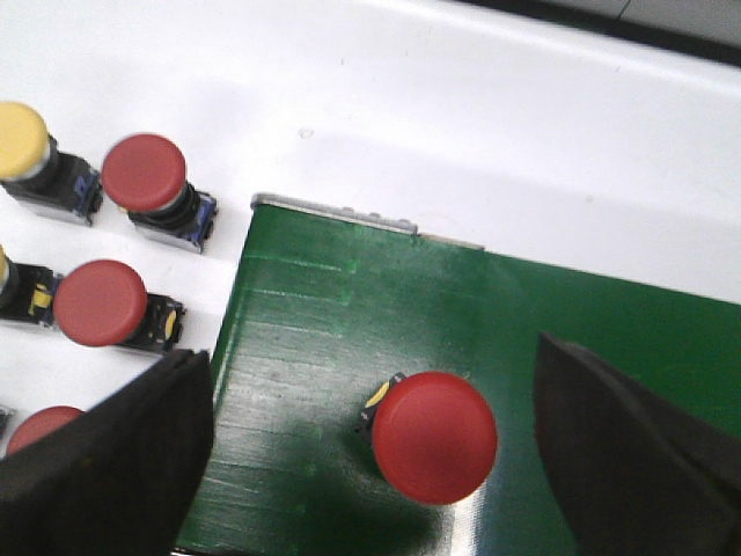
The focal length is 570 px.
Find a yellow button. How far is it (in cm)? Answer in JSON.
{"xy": [21, 139], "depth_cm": 26.1}
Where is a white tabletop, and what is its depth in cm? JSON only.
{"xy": [486, 129], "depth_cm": 36.3}
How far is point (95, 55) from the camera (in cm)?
36.2
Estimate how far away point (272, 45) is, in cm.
37.3
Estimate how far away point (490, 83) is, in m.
0.373
